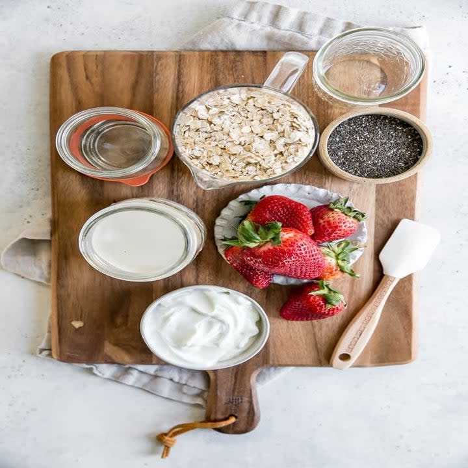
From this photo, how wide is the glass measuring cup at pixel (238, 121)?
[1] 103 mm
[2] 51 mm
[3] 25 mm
[1] 103 mm
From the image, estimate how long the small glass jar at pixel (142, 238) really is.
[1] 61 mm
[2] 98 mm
[2] 98 mm
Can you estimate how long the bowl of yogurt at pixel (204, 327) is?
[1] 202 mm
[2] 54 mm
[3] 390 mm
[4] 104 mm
[4] 104 mm
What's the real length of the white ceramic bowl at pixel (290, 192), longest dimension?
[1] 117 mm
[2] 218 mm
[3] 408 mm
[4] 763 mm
[1] 117 mm
